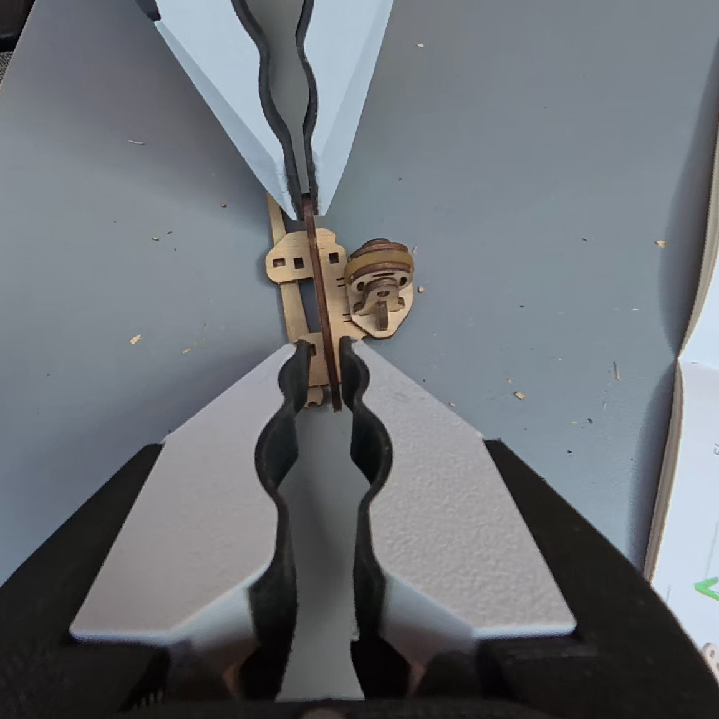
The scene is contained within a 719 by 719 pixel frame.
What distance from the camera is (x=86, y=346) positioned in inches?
6.75

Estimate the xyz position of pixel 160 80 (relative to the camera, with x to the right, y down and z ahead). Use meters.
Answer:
(-0.080, -0.110, 0.203)

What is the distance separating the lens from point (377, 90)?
0.662ft

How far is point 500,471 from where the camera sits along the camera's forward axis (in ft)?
0.293

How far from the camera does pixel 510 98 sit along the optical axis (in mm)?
201

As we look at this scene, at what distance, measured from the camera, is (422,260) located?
0.595ft

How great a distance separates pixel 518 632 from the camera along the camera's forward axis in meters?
0.063

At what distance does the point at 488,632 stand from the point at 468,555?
12mm

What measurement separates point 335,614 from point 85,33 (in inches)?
9.62

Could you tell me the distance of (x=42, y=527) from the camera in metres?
0.153

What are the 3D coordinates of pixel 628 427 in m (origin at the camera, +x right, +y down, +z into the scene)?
(0.085, 0.022, 0.165)

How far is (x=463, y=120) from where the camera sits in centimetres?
19.8

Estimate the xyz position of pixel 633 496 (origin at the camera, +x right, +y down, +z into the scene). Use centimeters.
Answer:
(8.5, 4.3, 15.8)

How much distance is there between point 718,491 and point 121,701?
0.165 meters

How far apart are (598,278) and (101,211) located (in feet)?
0.592

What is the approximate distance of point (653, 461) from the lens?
16.2 centimetres
